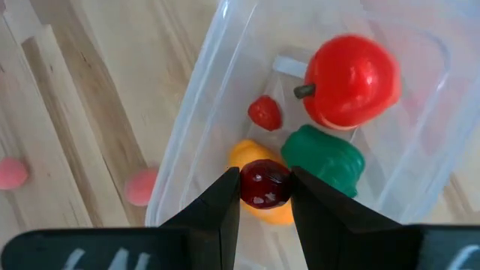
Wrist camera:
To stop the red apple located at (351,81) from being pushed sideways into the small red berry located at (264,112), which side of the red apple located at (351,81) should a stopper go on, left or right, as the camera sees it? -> left
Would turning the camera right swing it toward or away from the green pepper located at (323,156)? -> toward
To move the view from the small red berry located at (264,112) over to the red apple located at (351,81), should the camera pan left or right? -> right
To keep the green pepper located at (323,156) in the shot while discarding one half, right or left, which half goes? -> left
